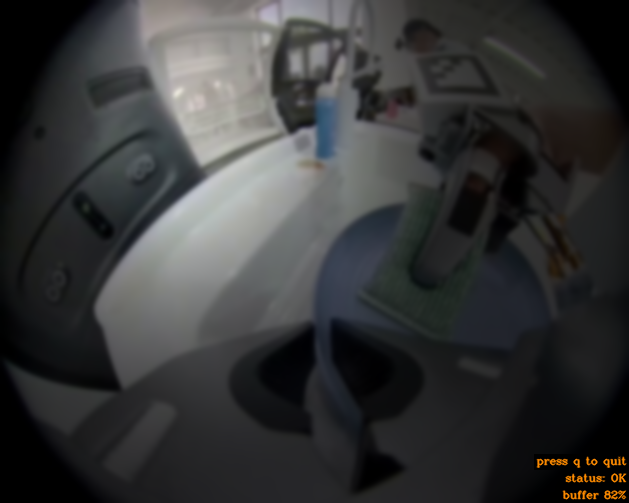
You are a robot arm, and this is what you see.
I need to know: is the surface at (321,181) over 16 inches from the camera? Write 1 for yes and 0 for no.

0

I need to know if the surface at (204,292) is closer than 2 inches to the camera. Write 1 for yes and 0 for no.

0

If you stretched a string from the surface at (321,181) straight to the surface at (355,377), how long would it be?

The distance is about 8.1 inches.

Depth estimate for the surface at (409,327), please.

Its depth is about 4.6 inches.

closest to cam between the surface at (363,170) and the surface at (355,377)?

Pretty sure it's the surface at (355,377).

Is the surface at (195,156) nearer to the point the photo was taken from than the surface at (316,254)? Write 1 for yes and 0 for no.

0

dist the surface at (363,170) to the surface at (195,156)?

17.3 inches

